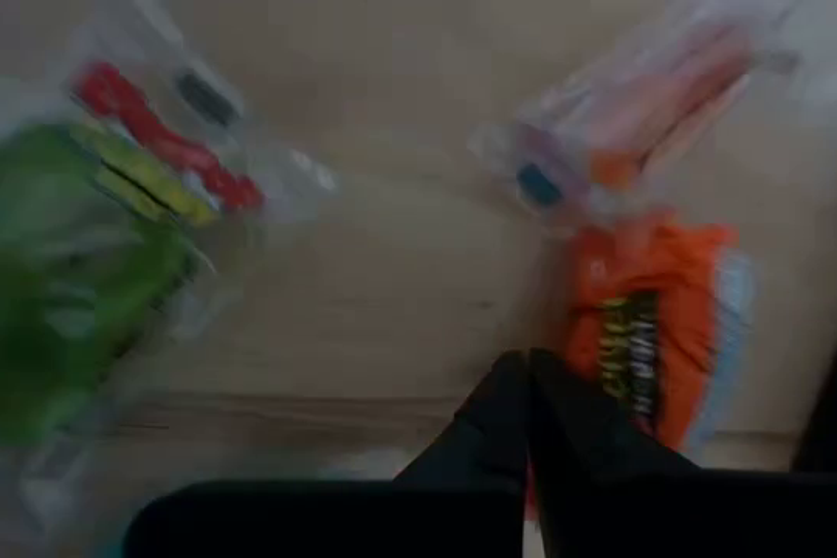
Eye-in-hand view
**How far does the orange candy located at (644, 335) sit to either side of the jaws in centimetres? Digits only. Count right as positive.**
2.7

**How should I move, left or right, to get my gripper in line with the green candy located at (64, 295)?**
left

**How far is the green candy located at (64, 295) from the tool's pointing line, up or down, in the wrist camera image in centimetres? Digits only. Count up as positive.**
3.0

